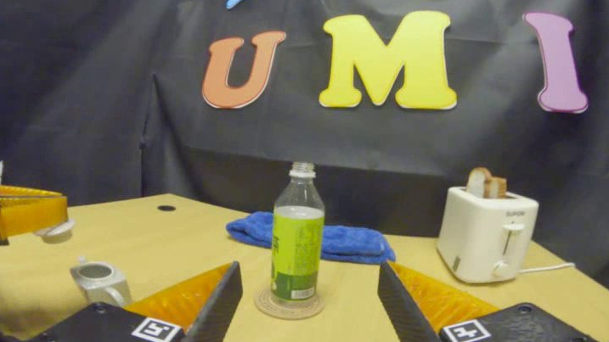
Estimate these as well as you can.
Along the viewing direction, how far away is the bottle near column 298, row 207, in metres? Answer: 0.304 m
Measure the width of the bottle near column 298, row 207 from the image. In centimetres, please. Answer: 5.9 cm
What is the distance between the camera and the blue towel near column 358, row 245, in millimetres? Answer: 510 mm
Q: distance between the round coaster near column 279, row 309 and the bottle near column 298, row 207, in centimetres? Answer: 16.8 cm
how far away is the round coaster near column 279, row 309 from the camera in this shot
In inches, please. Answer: 11.8 in
